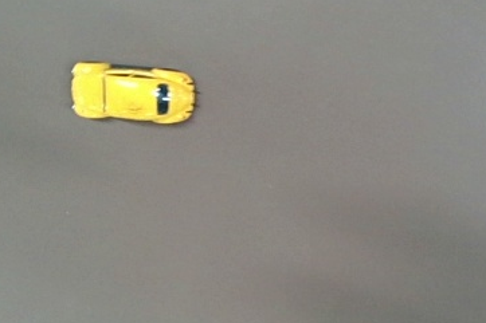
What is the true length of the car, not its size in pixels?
about 10.3cm
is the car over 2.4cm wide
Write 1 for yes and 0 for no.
1
